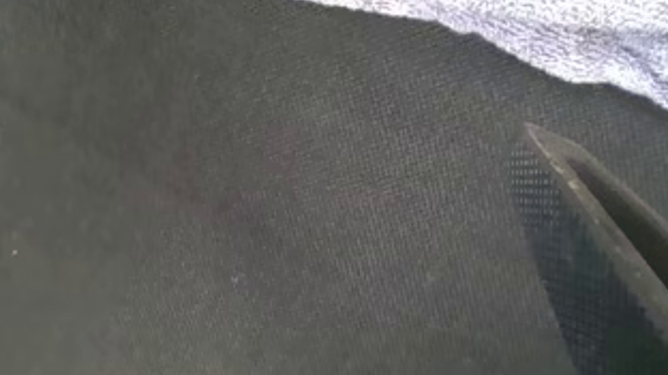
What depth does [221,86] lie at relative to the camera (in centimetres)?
23.7

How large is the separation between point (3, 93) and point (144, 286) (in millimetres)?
90

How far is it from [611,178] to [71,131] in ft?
0.613

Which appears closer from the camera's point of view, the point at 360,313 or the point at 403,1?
the point at 403,1

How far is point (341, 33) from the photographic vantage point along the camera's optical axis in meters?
0.233

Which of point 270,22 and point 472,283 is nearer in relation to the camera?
point 270,22

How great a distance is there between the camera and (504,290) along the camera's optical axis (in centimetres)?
26.0

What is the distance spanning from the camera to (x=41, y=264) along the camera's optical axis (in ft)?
0.841

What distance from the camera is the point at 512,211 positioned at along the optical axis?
25.1 cm

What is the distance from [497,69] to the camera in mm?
238

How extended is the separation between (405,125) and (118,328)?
133 mm

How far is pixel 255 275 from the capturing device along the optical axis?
0.844 ft

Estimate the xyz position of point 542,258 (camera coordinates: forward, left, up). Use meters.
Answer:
(0.121, -0.033, -0.011)

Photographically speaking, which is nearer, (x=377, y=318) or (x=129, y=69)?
(x=129, y=69)

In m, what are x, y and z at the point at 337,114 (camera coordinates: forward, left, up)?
(0.241, 0.000, 0.025)

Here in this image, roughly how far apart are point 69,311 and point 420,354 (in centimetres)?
13.5

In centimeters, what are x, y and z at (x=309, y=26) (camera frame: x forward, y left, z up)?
(23.2, 0.9, 5.3)

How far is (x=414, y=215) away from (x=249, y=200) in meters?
0.057

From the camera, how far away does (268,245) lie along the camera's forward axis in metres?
0.254

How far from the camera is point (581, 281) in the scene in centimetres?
10.9

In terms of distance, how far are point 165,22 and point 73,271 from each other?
0.336 ft
